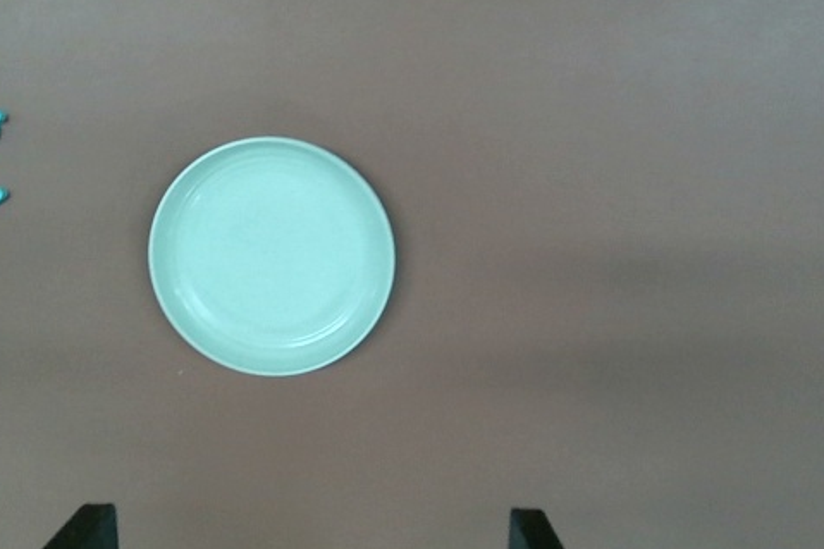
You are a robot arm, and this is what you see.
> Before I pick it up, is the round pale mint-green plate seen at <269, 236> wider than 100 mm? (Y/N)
Y
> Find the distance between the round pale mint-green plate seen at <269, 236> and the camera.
I'd estimate 21.9 in.
